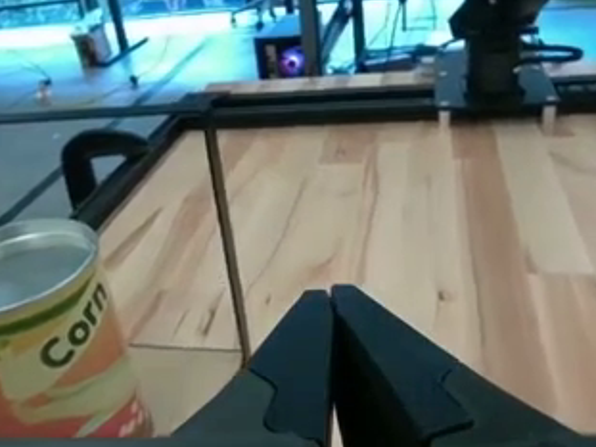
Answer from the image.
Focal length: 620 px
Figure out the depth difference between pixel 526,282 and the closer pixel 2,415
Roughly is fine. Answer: 20 cm.
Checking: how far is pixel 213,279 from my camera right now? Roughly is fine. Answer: 47 cm.
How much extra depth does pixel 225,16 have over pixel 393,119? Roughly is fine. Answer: 373 cm.
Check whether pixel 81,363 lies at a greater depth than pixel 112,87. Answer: No.
